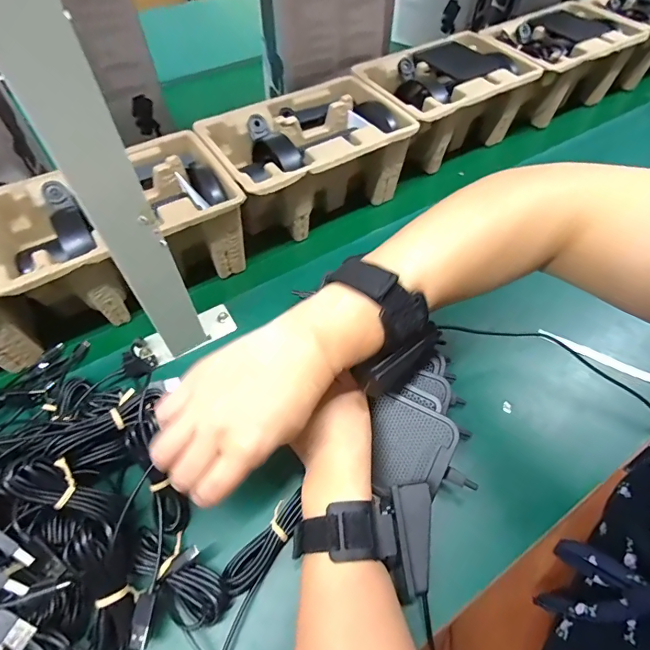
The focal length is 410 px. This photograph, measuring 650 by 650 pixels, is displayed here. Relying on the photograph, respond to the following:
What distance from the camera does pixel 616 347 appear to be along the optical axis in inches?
16.10

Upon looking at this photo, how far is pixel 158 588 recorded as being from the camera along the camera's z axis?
0.927 feet

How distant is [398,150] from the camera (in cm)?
49.6

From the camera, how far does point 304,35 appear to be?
518 millimetres

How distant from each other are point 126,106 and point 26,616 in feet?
1.825

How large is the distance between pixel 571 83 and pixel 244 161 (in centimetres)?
52.0

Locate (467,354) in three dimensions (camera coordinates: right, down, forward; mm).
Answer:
(148, 30, 423)

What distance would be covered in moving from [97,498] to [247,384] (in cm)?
15.6

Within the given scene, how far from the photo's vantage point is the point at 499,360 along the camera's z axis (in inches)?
16.36

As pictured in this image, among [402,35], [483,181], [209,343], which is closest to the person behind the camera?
[483,181]

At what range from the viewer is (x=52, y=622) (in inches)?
10.22

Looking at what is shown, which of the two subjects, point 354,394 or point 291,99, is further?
point 291,99

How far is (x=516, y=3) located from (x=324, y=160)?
0.641 meters

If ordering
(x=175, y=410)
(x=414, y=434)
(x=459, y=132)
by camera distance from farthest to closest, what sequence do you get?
1. (x=459, y=132)
2. (x=414, y=434)
3. (x=175, y=410)

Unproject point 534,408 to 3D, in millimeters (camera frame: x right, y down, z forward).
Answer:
(211, 84, 410)

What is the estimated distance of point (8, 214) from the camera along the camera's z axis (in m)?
0.398

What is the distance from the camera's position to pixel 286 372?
25.9 cm

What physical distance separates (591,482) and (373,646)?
271 mm

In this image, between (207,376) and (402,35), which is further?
(402,35)

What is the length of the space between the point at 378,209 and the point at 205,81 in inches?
20.44

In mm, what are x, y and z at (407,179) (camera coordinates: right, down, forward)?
(117, -207, 578)

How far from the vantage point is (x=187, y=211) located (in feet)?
1.271
